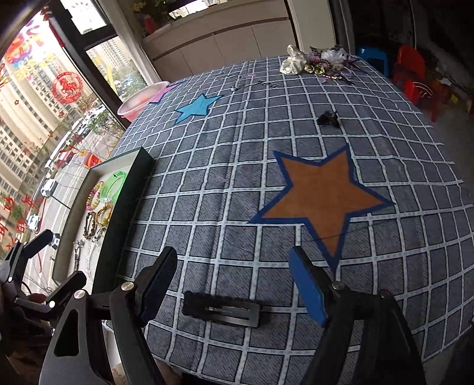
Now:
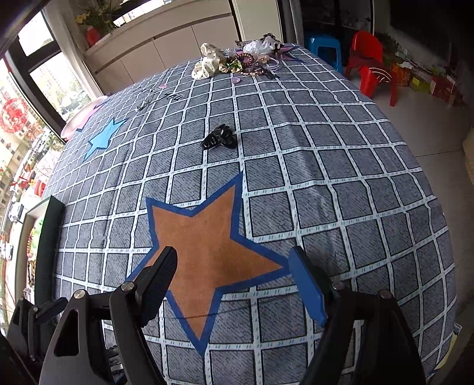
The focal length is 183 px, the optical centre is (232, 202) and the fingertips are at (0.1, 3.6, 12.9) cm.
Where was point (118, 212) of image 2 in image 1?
[241, 160]
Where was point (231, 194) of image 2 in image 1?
[344, 155]
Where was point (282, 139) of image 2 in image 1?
[368, 128]
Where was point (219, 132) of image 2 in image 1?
[330, 115]
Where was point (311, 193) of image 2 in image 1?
[392, 162]
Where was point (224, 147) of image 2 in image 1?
[331, 126]
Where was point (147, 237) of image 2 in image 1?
[281, 179]
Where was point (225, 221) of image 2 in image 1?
[344, 171]
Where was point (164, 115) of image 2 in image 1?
[266, 96]
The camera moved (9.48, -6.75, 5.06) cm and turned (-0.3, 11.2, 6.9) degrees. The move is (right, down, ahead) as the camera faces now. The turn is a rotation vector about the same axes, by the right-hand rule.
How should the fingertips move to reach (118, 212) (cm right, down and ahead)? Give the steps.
Same point in image 1: (241, 160)
Lens distortion: too large to triangulate
Depth ≈ 18.7 cm
Right of the camera ≈ -13.5 cm
Down from the camera ≈ 1.2 cm
From the fingertips = (right, down, depth) − fingertips = (-13.5, 1.2, 18.7) − (0.1, 3.6, 12.9) = (-13.6, -2.4, 5.8) cm
If I closed now, would that point be between the fingertips? no
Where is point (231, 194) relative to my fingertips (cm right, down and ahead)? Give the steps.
Same point in image 1: (344, 155)
Lens distortion: too large to triangulate
Depth ≈ 16.6 cm
Right of the camera = (x − centre x) × depth ÷ focal length = (231 − 232) × 16.6 ÷ 183 = -0.1 cm
Down from the camera = (y − centre y) × depth ÷ focal length = (194 − 202) × 16.6 ÷ 183 = -0.7 cm
From the fingertips = (right, down, depth) − fingertips = (-0.1, -0.7, 16.6) − (0.1, 3.6, 12.9) = (-0.2, -4.3, 3.7) cm
If I closed now, would that point be between the fingertips? no
